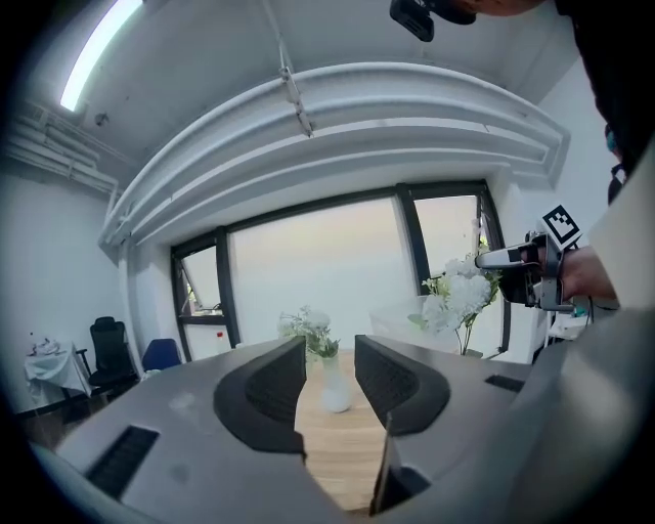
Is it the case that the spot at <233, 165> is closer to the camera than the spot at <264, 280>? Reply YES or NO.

YES

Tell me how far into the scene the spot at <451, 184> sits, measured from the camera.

1003 millimetres

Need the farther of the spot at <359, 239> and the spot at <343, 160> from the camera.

the spot at <359, 239>

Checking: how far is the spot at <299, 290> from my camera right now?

1190 millimetres

